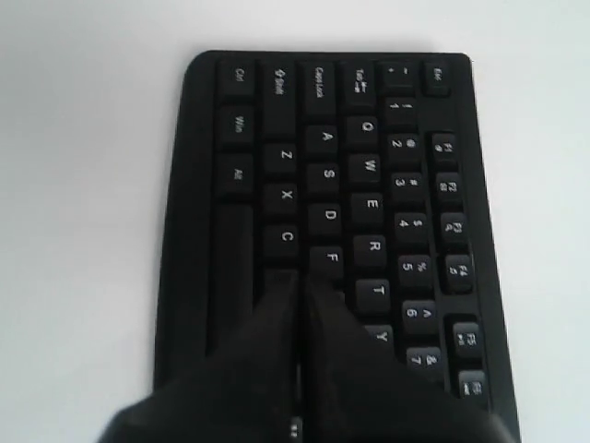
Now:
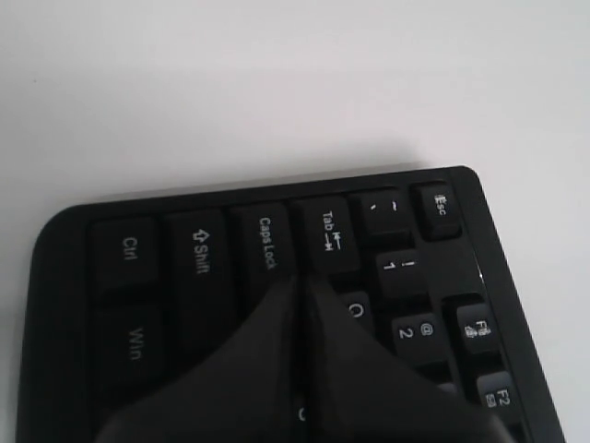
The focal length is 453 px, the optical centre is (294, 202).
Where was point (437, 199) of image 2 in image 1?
[435, 70]
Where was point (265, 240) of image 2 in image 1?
[318, 80]
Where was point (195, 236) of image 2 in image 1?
[277, 73]
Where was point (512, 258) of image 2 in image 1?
[492, 127]
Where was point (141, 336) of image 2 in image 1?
[242, 121]
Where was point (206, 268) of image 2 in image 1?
[281, 91]
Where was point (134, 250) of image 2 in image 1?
[242, 76]
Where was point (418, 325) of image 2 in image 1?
[406, 141]
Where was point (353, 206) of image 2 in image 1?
[377, 68]
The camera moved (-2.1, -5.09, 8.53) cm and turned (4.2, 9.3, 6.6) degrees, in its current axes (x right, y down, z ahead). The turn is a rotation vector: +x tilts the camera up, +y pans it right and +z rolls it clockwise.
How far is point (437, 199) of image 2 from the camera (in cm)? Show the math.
In image 1: (435, 70)
Lens distortion: small
With the camera's turn undone = (435, 70) rotated by (-4.2, -9.3, -6.6) degrees = (343, 99)
Disparity in y = 99 - 199 = -100 px
Pixels from centre = 99 - 202 = -103 px
Depth = (focal length * move down - pixels from centre * move ahead) / disparity = (453 * (-5.09) - (-103) * 8.53) / (-100) = (-2305.77 - (-878.59)) / (-100) = -1427.18 / (-100) = 14.3 cm
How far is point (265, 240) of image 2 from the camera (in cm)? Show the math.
In image 1: (318, 80)
Lens distortion: small
With the camera's turn undone = (318, 80) rotated by (-4.2, -9.3, -6.6) degrees = (232, 117)
Disparity in y = 117 - 240 = -123 px
Pixels from centre = 117 - 202 = -85 px
Depth = (focal length * move down - pixels from centre * move ahead) / disparity = (453 * (-5.09) - (-85) * 8.53) / (-123) = (-2305.77 - (-725.05)) / (-123) = -1580.72 / (-123) = 12.9 cm
